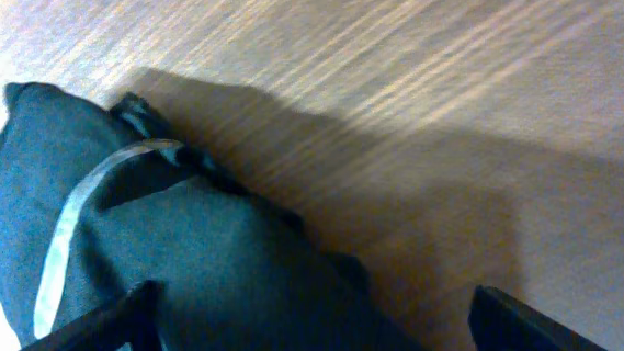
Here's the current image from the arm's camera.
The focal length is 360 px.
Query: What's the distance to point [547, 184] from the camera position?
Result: 4.2 in.
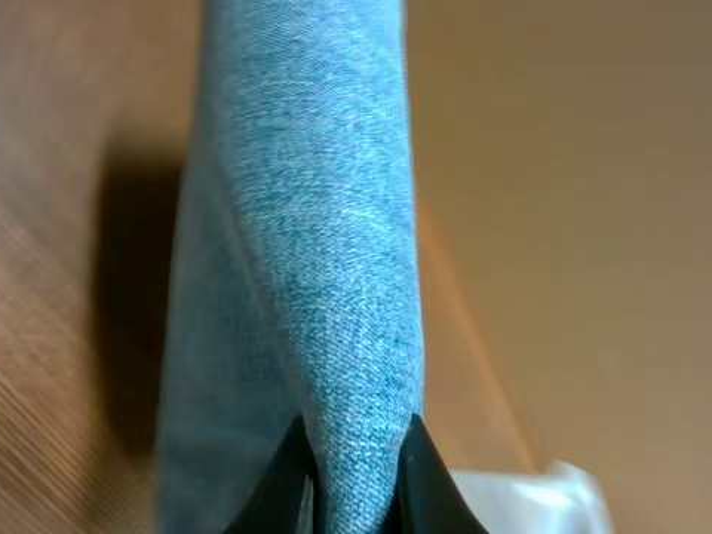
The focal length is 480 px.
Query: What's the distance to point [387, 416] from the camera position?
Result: 3.0 in.
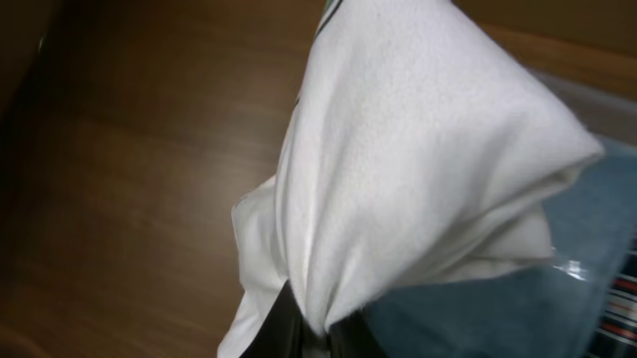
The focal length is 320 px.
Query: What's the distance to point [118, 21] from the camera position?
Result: 18.0 in.
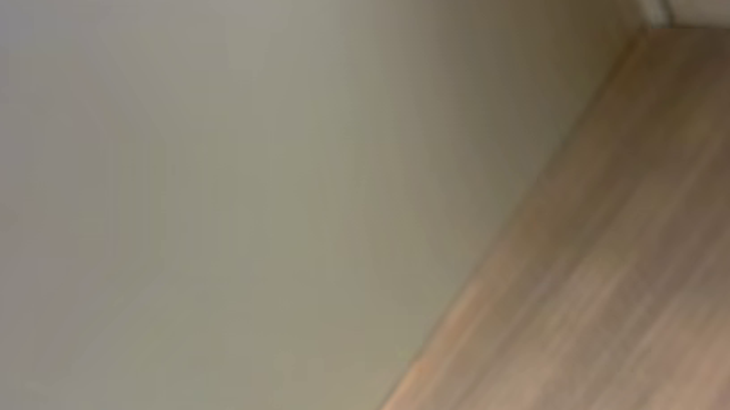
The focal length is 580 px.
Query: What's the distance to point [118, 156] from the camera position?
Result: 20.0 in.
